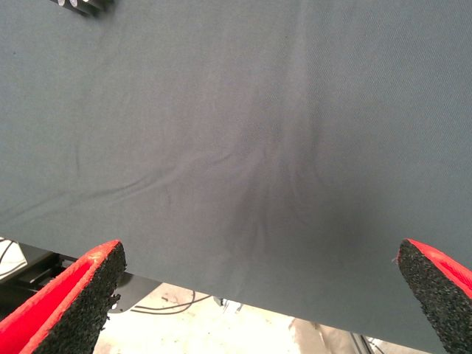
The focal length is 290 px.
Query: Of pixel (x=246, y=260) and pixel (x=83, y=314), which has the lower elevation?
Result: pixel (x=246, y=260)
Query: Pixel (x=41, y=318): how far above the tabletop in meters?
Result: 0.171 m
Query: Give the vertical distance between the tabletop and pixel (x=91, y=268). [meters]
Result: 0.155 m
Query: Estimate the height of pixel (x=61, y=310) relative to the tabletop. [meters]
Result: 0.170 m
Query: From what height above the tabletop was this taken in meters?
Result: 0.223 m
